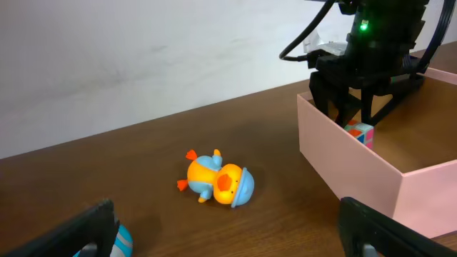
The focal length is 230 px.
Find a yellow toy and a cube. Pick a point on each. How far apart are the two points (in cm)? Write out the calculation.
Yellow toy: pixel (226, 181), depth: about 29.2 cm
Cube: pixel (359, 129), depth: about 30.4 cm
Difference across the image: about 18.7 cm
Depth difference = 30.4 - 29.2 = 1.2 cm
Total distance = sqrt(difference across the image^2 + depth difference^2) = sqrt(18.7^2 + 1.2^2) = 18.7 cm
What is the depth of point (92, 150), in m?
0.532
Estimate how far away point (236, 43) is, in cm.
56.8
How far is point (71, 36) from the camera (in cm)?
49.6
